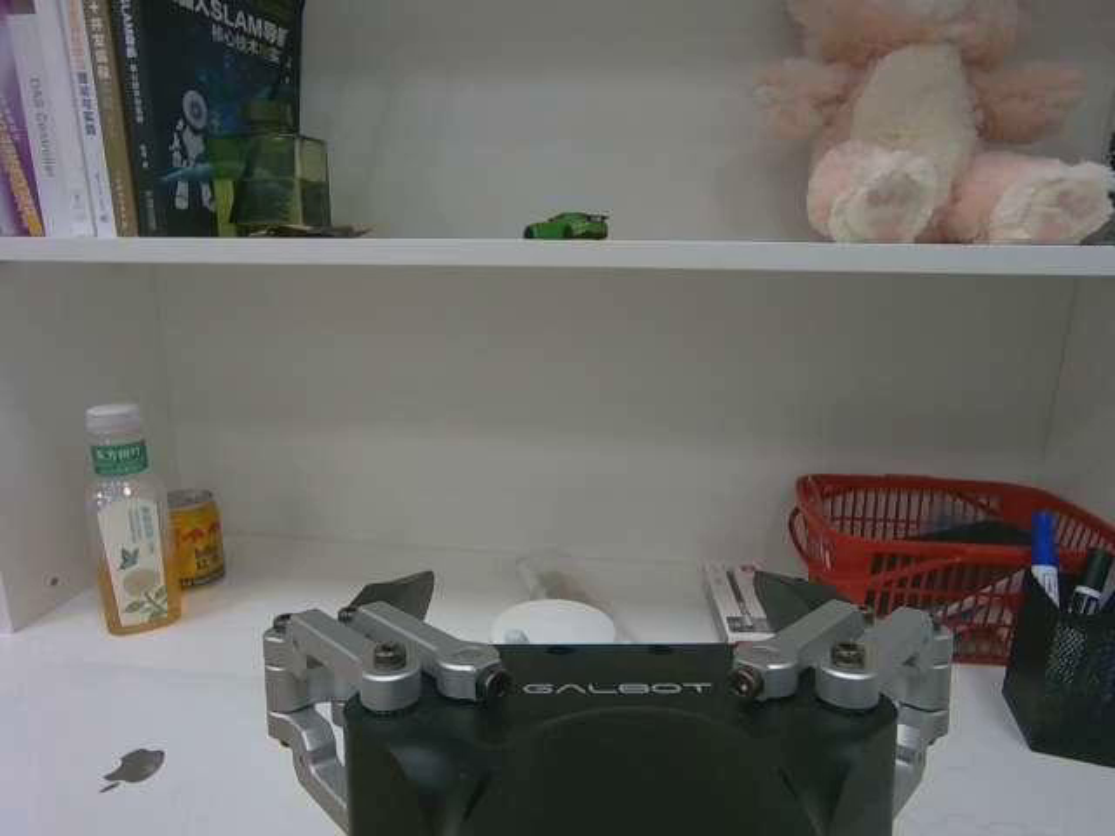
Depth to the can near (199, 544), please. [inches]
26.9
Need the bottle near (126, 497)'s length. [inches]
8.1
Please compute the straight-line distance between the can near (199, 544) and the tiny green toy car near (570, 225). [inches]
18.9
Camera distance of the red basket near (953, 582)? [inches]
21.8
